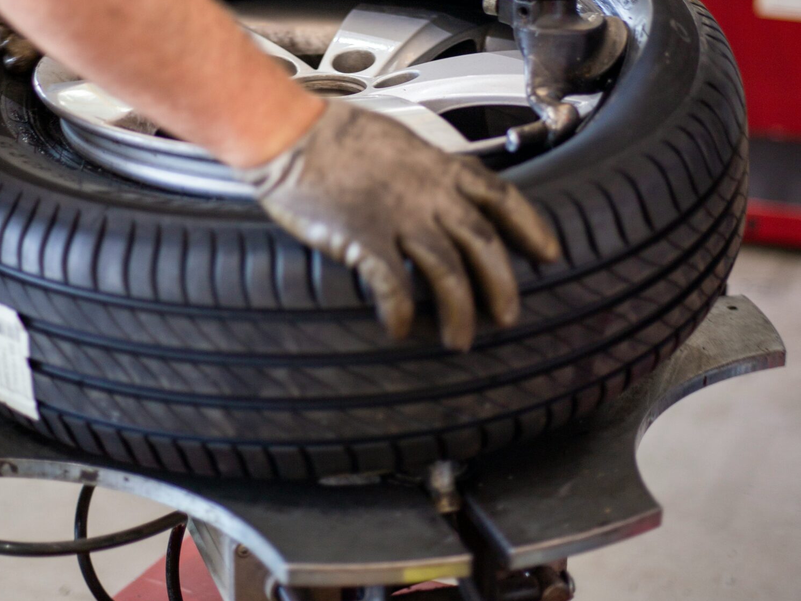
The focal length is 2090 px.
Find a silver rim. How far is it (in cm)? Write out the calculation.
Location: (339, 70)
Opposite edges: (63, 127), (599, 99)
Span in pixels = sqrt((599 - 63)^2 + (127 - 99)^2) = 537 px
True span ≈ 45.4 cm
Distance = focal length * true span / span in pixels = 2090 * 45.4 / 537 = 176.7 cm
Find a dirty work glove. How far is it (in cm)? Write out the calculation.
Location: (405, 217)
Opposite edges: (281, 154), (515, 283)
Span in pixels = sqrt((515 - 281)^2 + (283 - 154)^2) = 267 px
True span ≈ 17.3 cm
Distance = focal length * true span / span in pixels = 2090 * 17.3 / 267 = 135.4 cm
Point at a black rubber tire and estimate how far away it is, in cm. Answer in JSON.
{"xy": [288, 313], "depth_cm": 138.1}
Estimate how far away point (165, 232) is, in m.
1.416
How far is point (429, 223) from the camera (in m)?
1.350
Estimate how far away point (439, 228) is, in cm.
135.2
